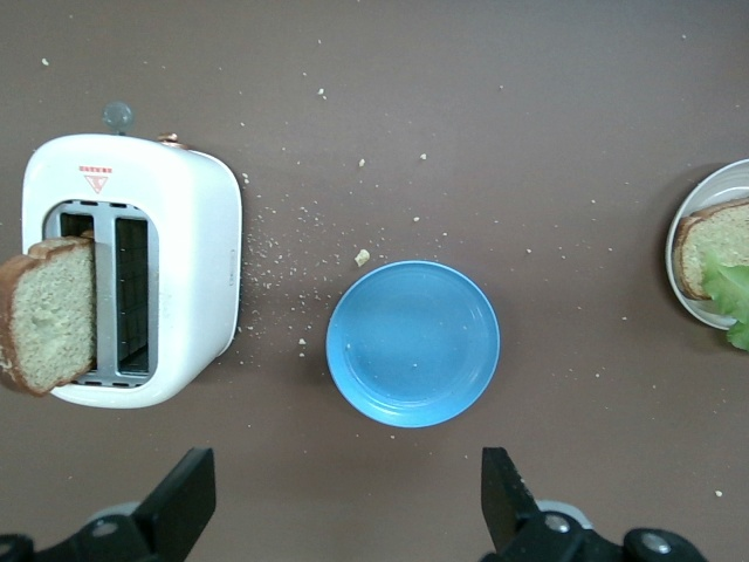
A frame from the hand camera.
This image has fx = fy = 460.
[request] the blue plate how wide
In cm, please.
[reply] roughly 19.8cm
[request] Tell me how far it is between the toasted slice near [48, 293] and the toaster near [159, 204]. In cm, please.
[reply] roughly 9.8cm
[request] How far off is the toaster from whoever took this picture? In cm, please.
[reply] roughly 34.5cm
